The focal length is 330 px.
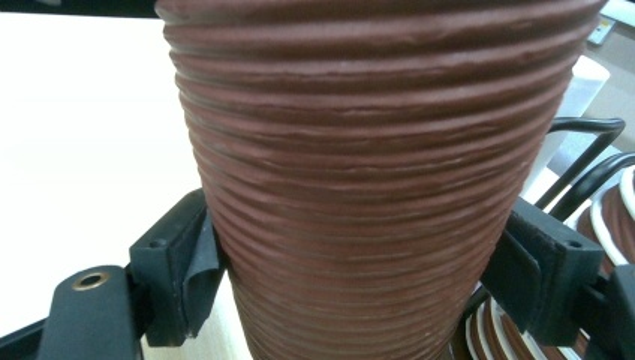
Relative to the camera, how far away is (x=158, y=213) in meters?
0.22

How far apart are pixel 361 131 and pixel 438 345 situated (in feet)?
0.21

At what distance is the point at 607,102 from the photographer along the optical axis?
122.7 centimetres

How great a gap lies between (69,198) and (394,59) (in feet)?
0.83

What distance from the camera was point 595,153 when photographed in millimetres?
173

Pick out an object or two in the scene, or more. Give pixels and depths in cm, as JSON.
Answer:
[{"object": "brown cups", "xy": [367, 150], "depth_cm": 4.4}]

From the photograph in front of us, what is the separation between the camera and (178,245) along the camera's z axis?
0.07 m

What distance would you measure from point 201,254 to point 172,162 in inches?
8.42

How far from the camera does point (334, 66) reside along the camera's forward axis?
0.04 m

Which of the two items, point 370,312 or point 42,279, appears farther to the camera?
point 42,279

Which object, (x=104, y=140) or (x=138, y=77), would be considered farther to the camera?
(x=138, y=77)

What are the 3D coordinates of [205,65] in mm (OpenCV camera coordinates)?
(-16, -16, 46)

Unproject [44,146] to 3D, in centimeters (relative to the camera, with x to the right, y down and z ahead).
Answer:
(-20.9, -2.6, 24.8)

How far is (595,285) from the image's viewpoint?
6.4cm

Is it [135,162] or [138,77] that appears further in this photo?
[138,77]

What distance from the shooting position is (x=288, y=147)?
4.6 centimetres

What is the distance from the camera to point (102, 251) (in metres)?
0.20
